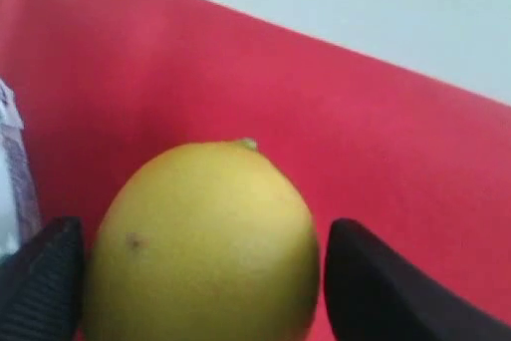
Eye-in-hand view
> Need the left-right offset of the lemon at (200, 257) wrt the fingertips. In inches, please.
About 0.1 inches left, I think.
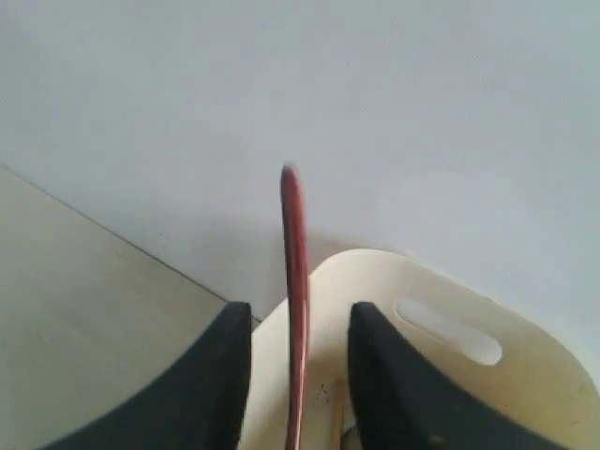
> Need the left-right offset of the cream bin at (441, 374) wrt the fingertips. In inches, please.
About 0.9 inches right, I think.
